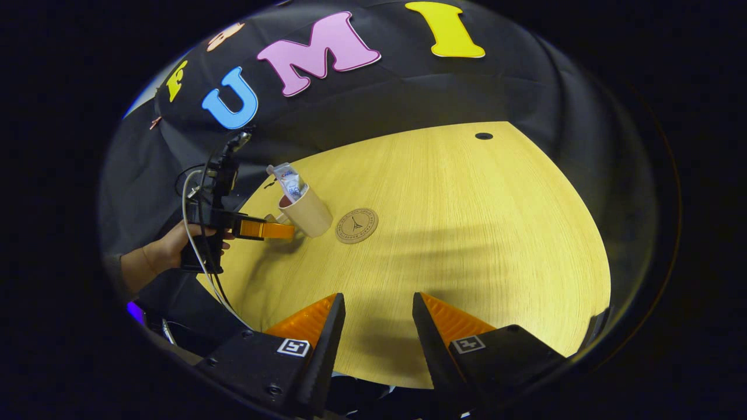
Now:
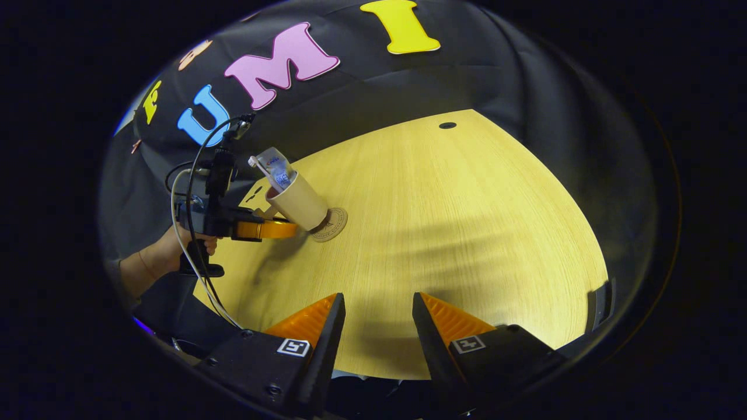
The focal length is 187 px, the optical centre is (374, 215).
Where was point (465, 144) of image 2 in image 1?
[500, 157]
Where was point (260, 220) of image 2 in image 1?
moved
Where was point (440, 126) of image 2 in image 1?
[476, 135]
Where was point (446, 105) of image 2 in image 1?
[483, 114]
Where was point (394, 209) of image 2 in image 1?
[426, 217]
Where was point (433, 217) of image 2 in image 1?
[466, 230]
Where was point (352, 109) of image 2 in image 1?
[387, 106]
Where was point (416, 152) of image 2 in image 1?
[452, 159]
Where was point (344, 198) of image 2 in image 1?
[370, 198]
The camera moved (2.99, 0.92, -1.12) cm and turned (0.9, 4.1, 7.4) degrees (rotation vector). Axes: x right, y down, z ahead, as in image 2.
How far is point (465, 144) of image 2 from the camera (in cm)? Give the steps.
In image 1: (500, 157)
Lens distortion: too large to triangulate
Depth by eye ≈ 35.5 cm
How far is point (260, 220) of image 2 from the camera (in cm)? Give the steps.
In image 1: it moved, so can't triangulate
Depth by eye ≈ 24.7 cm
